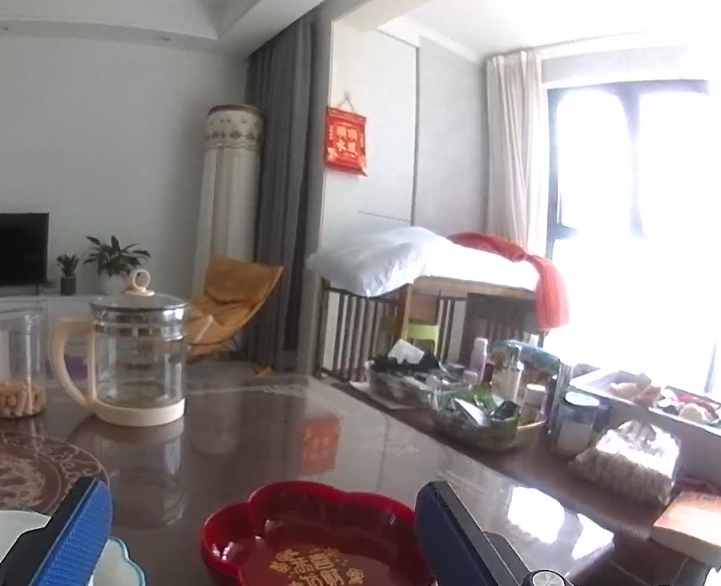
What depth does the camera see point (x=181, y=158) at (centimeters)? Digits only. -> 305.7
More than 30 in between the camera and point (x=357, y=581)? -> No
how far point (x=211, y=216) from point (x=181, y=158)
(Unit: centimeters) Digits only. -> 53.7
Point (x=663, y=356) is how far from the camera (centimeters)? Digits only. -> 259.3
